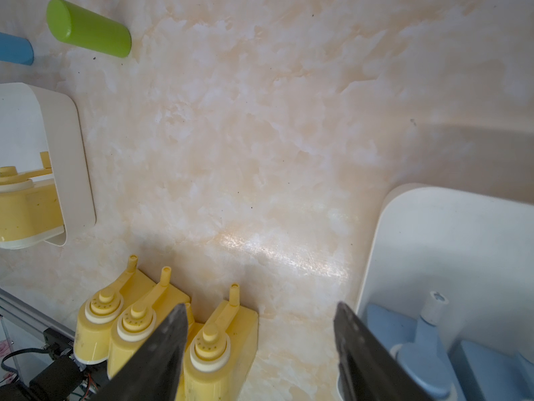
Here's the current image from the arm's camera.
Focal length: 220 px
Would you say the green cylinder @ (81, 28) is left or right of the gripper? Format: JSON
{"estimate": "left"}
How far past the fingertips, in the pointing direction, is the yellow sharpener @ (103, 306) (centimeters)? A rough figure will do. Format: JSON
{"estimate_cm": 10}
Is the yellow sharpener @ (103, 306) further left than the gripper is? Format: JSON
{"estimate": true}
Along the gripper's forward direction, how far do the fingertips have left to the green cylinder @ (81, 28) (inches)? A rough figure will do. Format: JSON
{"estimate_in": 6}
